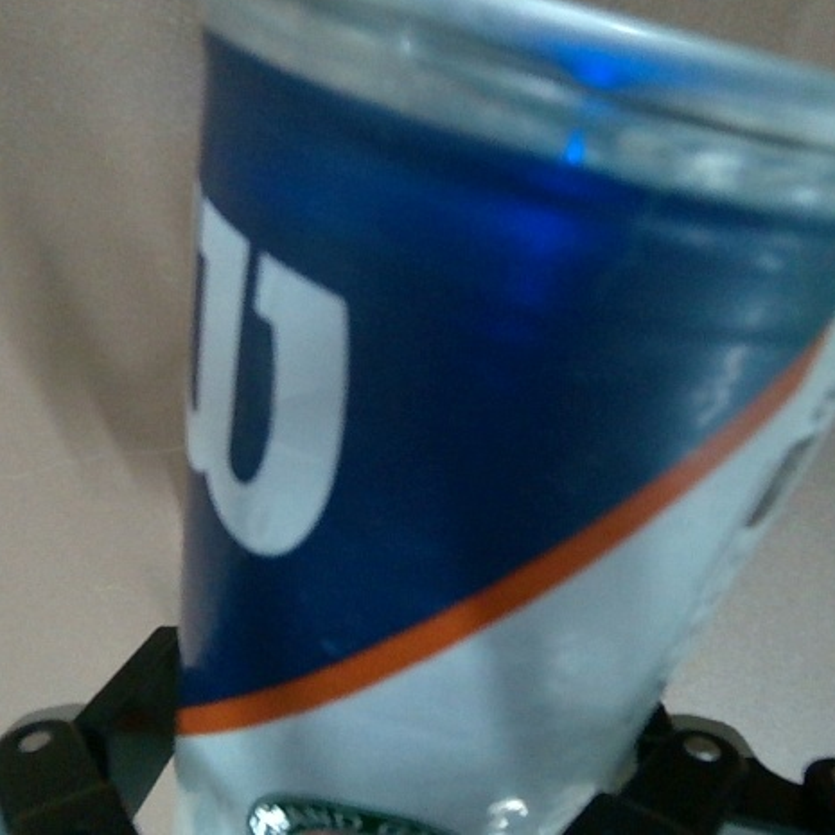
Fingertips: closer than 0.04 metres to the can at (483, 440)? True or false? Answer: False.
